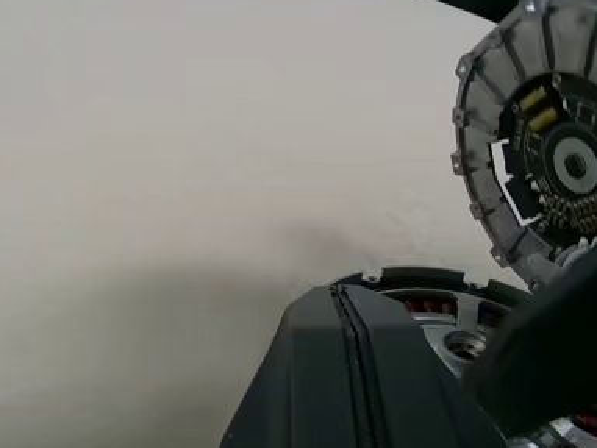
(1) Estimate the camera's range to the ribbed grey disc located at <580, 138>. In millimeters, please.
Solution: 153 millimeters
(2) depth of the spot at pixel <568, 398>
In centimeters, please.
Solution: 12.4 centimeters
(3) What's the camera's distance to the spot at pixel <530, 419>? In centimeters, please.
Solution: 12.2 centimeters
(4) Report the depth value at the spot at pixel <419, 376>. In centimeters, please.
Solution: 6.9 centimeters
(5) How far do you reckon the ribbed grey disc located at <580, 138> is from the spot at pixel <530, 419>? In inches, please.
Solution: 2.8 inches
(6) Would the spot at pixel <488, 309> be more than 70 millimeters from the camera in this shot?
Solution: Yep
